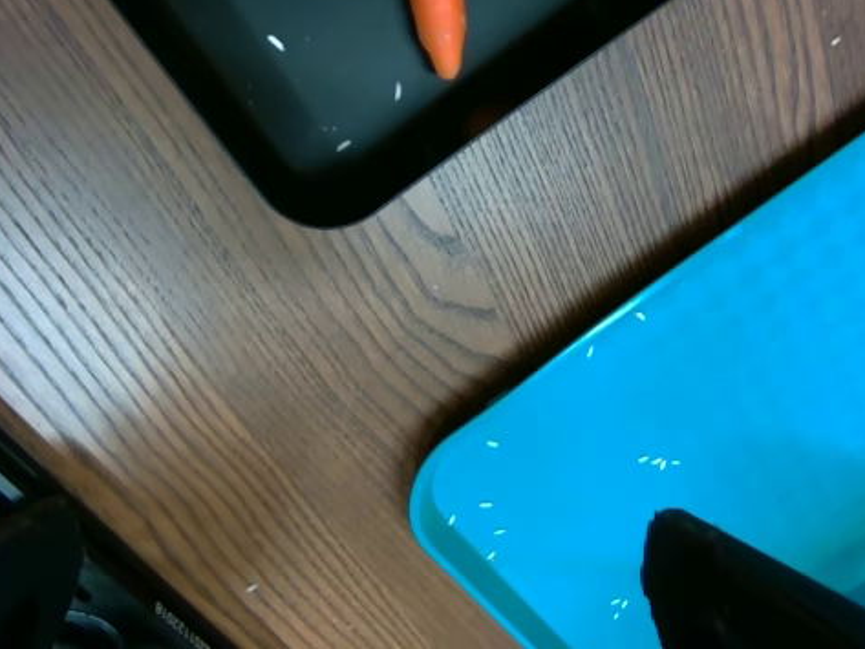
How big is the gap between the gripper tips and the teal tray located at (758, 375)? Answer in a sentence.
The teal tray located at (758, 375) is 10.8 inches away.
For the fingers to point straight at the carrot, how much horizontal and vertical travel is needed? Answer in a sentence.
Shift it 0.9 inches to the right and 2.9 inches up.
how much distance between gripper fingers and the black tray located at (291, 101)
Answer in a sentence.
It's 6.4 inches.
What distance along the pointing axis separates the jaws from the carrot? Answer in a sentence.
That'd be 5.7 inches.
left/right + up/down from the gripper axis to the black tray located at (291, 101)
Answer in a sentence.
To center the black tray located at (291, 101) on the tool axis, the gripper moves 1.0 inches to the left and 2.0 inches up.
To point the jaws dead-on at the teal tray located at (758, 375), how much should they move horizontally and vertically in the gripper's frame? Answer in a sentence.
To line the gripper up with the teal tray located at (758, 375) in its own frame, it should move 7.6 inches to the right and 3.1 inches down.
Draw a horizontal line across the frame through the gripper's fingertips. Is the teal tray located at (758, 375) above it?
Yes.
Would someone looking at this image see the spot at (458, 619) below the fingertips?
Yes.
